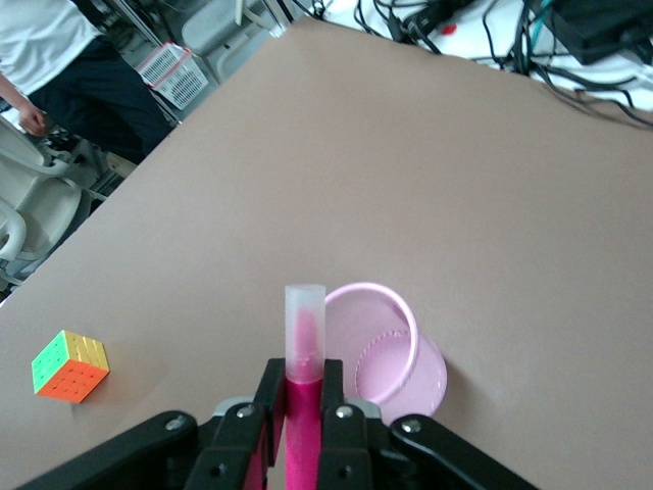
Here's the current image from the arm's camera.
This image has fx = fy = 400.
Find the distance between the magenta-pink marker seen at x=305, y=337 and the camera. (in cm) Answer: Approximately 14.8 centimetres.
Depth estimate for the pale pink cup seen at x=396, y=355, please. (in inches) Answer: I'd estimate 13.7 inches.
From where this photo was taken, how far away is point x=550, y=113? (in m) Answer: Estimated at 0.399 metres.
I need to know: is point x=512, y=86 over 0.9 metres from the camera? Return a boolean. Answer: False
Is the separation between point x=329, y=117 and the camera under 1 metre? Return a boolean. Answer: True
